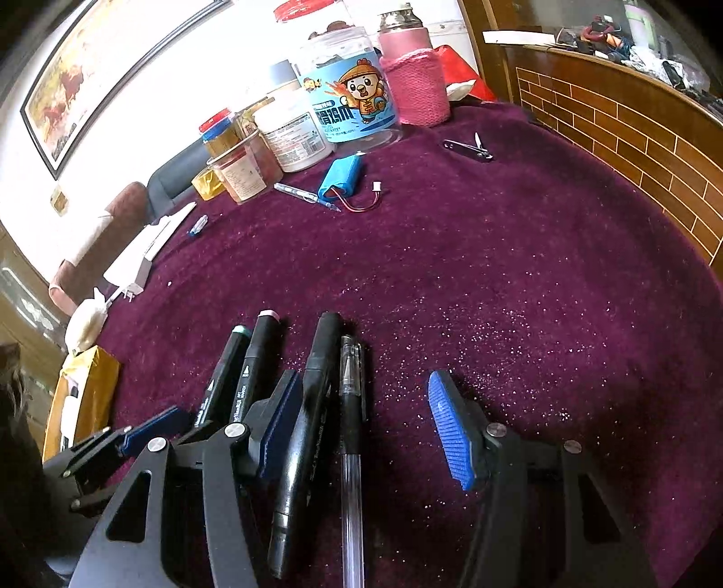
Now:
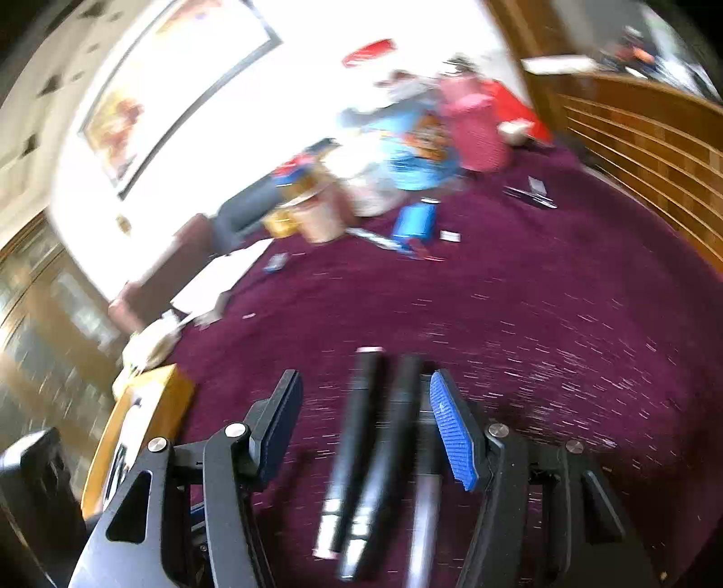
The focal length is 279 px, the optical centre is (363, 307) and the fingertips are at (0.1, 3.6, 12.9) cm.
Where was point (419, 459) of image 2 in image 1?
[342, 437]
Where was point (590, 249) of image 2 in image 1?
[536, 202]
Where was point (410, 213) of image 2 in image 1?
[334, 165]
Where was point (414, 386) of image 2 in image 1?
[332, 351]
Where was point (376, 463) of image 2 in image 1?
[294, 442]
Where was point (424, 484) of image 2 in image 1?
[350, 467]
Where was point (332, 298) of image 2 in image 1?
[250, 257]
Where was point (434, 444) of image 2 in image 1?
[358, 419]
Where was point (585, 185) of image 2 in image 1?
[531, 138]
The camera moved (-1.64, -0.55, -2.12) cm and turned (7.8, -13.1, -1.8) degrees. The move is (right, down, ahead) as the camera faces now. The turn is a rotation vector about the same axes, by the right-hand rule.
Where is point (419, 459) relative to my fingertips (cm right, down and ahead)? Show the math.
Match in image 1: (342, 437)
Lens distortion: too large to triangulate
Estimated depth ≈ 13.3 cm
Right of the camera ≈ 3.0 cm
Down from the camera ≈ 8.2 cm
Offset = (right, down, depth) − fingertips = (3.0, 8.2, 13.3) − (0.1, 3.6, 12.9) = (2.9, 4.6, 0.4) cm
Would closing now pinch that exact spot? no
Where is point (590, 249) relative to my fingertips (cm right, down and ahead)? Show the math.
Match in image 1: (536, 202)
Lens distortion: too large to triangulate
Estimated depth ≈ 16.6 cm
Right of the camera ≈ 18.4 cm
Down from the camera ≈ -4.6 cm
Offset = (right, down, depth) − fingertips = (18.4, -4.6, 16.6) − (0.1, 3.6, 12.9) = (18.3, -8.2, 3.7) cm
Would closing now pinch that exact spot? no
